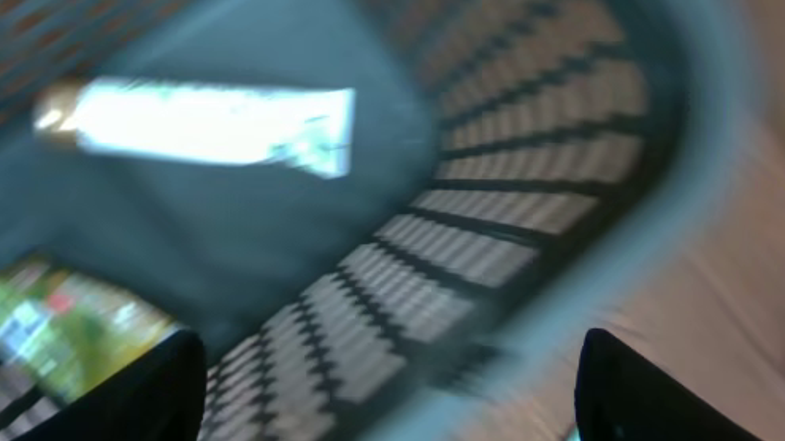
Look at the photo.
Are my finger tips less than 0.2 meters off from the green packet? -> No
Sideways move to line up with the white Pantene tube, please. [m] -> 0.123 meters left
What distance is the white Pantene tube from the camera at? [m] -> Approx. 0.366 meters
